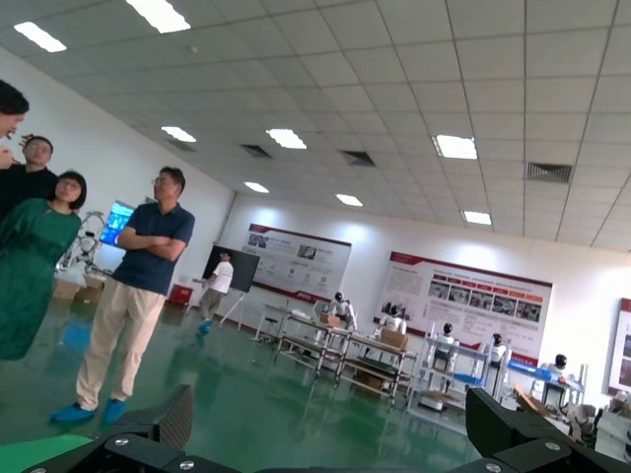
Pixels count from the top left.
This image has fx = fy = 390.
- depth of the spot at pixel (484, 46) (metres): 2.40
- depth of the spot at pixel (401, 283) (metres): 5.26
- depth of the spot at pixel (502, 194) (metres): 4.15
- depth of the spot at pixel (134, 92) (metres): 4.65
- depth of the spot at pixel (477, 16) (metres): 2.22
- depth of the spot at pixel (436, 125) (metres): 3.38
- the spot at pixel (103, 244) depth (from camera) (metres): 5.82
